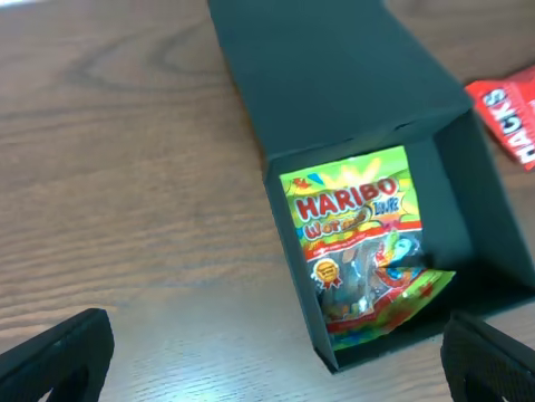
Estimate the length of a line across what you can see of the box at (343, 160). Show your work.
Physical span ≈ 20.7 cm
Opposite edges: (267, 188), (473, 113)
Apparent span = √((473 - 267)² + (188 - 113)²) = 219 px
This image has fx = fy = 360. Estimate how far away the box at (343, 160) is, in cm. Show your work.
Distance = focal length · physical span / apparent span = 360 · 20.7 / 219 = 34.0 cm
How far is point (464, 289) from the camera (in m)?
0.382
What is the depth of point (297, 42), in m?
0.387
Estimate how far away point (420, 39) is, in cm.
42.7
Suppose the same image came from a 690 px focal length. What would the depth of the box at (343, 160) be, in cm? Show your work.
Distance = focal length · physical span / apparent span = 690 · 20.7 / 219 = 65.2 cm
